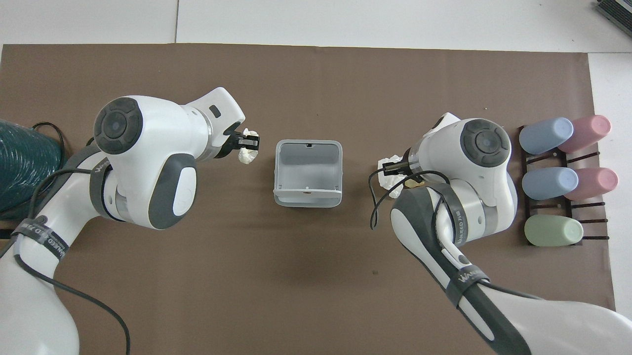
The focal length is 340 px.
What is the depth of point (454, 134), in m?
0.47
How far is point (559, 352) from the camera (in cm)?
34.6
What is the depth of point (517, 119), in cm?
90.3
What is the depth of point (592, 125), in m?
0.78
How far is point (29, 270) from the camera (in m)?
0.39
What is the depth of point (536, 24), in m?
0.95
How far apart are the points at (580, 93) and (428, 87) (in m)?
0.42
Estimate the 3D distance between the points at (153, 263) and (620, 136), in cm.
125.5
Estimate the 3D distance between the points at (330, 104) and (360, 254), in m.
0.40
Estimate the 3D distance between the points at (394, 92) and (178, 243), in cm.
69.0
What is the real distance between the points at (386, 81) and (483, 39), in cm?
29.8
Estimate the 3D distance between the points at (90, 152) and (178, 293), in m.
0.48
